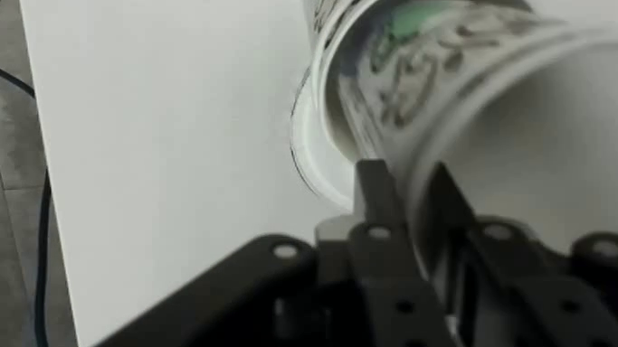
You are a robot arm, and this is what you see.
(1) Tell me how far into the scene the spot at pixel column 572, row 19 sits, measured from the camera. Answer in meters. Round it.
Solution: Somewhere near 0.40 meters.
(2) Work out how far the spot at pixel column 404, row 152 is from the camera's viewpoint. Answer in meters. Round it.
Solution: Approximately 0.17 meters.
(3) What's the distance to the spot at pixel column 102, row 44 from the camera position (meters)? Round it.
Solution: Estimated at 0.34 meters.
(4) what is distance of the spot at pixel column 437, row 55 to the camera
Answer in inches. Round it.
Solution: Somewhere near 7 inches.
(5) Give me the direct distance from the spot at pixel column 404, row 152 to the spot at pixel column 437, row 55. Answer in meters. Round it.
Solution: Roughly 0.03 meters.
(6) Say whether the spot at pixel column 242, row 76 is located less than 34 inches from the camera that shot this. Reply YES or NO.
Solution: YES
